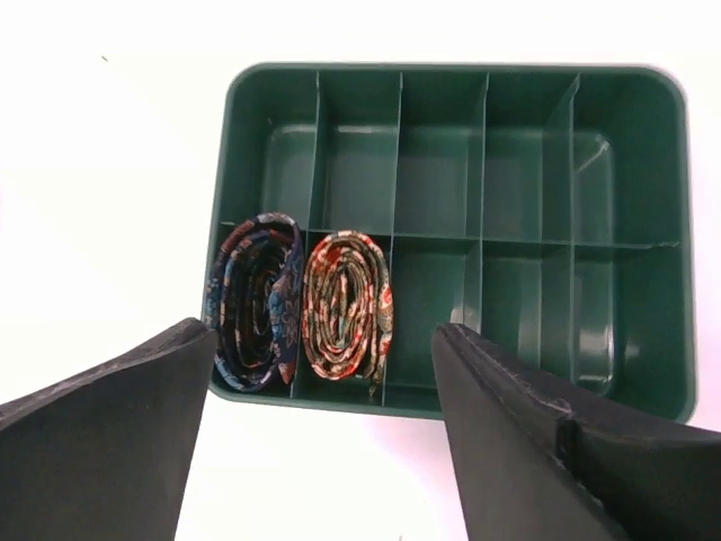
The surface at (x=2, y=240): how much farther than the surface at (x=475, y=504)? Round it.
The surface at (x=2, y=240) is farther by 31 cm.
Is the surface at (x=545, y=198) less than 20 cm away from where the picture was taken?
No
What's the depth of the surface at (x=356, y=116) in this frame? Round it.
Maybe 40 cm.
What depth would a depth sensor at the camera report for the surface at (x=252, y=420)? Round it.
It's about 39 cm away.
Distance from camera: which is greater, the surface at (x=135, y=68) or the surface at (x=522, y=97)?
The surface at (x=135, y=68) is deeper.
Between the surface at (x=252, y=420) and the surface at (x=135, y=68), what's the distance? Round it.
I get 33 cm.
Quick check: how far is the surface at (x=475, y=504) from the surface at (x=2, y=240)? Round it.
Best guess: 47 cm.
